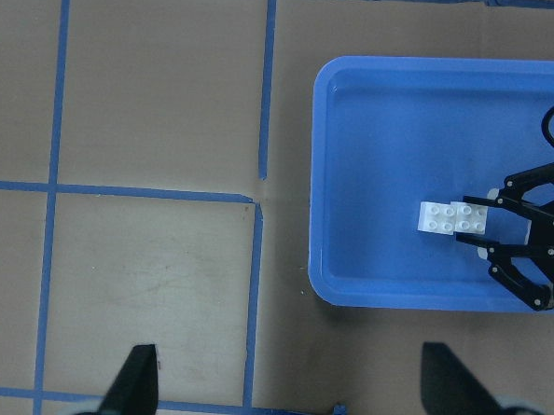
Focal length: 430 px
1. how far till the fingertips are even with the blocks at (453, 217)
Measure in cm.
30.8 cm
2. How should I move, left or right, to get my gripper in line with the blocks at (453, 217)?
Right
